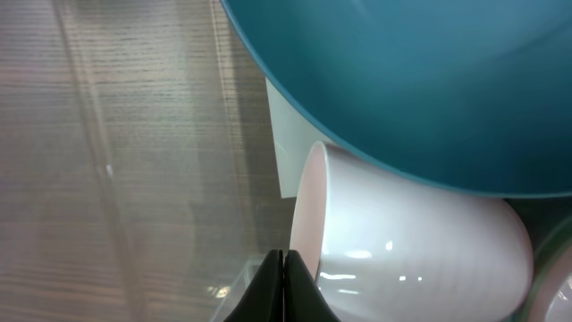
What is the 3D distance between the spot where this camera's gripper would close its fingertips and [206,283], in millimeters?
120

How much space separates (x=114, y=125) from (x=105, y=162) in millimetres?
25

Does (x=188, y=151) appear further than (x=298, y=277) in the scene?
Yes

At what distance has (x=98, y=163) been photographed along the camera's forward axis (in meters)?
0.182

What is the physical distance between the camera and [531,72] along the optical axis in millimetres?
124

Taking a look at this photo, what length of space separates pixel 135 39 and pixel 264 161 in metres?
0.101

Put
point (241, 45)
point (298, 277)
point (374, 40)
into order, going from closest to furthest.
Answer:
point (298, 277), point (374, 40), point (241, 45)

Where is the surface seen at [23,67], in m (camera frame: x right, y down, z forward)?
(-0.159, -0.057, 0.174)

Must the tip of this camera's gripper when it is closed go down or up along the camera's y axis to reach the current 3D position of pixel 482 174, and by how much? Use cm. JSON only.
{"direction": "up", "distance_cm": 2.9}

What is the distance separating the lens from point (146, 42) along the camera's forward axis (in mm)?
163

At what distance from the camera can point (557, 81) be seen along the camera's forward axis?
0.389 feet

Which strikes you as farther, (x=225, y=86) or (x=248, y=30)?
(x=225, y=86)

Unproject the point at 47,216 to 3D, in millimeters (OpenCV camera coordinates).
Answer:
(-162, 37, 194)

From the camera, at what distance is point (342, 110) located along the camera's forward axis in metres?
0.116

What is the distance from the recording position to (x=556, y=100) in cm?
11.5

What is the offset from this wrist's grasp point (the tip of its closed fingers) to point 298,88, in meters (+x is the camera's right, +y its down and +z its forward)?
(0.005, -0.060, 0.010)

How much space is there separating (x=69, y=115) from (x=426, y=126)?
0.661 feet

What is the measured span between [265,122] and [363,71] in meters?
0.061

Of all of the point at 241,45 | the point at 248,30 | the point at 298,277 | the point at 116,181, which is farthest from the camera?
the point at 116,181

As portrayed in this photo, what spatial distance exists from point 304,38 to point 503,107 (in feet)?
0.291

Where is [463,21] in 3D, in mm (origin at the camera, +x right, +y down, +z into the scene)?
(80, -63, 130)

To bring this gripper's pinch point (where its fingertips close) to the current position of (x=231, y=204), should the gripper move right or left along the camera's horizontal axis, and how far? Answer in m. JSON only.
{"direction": "left", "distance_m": 0.033}

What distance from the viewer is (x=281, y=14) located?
0.119m

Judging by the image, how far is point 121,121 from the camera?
175 millimetres

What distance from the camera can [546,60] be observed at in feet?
0.406

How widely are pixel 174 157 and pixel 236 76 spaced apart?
6.2cm

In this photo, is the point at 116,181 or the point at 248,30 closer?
the point at 248,30
